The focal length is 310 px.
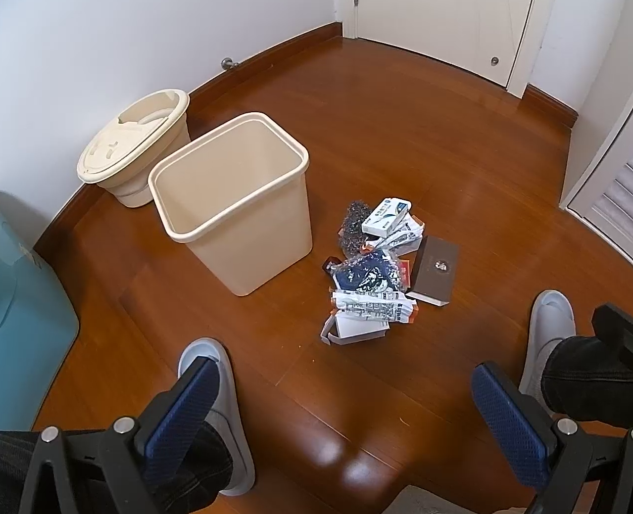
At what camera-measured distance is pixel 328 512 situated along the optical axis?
388 millimetres

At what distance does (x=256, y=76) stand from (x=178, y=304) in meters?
0.98

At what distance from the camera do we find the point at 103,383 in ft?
1.74

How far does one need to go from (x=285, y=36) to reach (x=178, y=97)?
69.7cm

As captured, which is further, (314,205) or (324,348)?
(314,205)

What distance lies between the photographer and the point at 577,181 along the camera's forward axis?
57.2cm

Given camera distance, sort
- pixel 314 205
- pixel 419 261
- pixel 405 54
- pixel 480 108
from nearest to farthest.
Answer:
pixel 419 261, pixel 314 205, pixel 480 108, pixel 405 54

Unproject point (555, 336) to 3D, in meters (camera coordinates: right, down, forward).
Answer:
(0.435, 0.141, 0.416)

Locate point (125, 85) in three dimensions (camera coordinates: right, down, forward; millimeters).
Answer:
(-621, -550, 711)

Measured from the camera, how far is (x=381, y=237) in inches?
22.23

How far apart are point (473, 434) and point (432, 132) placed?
82.1 cm

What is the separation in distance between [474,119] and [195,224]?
92.6cm

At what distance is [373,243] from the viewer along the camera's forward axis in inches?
22.29

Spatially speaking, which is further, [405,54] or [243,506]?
[405,54]

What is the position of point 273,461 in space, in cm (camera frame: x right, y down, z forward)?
(-8.4, 35.8, 44.4)

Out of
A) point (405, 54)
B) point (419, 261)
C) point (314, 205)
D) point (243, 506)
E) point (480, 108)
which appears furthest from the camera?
point (405, 54)

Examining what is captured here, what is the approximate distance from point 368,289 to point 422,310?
0.400 feet

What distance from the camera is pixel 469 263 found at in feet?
1.98

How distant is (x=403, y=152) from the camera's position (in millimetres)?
787

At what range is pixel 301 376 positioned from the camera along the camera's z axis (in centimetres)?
52.1

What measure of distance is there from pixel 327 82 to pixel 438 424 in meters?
1.13

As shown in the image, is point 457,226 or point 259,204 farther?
point 457,226

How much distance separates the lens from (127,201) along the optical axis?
2.419 ft
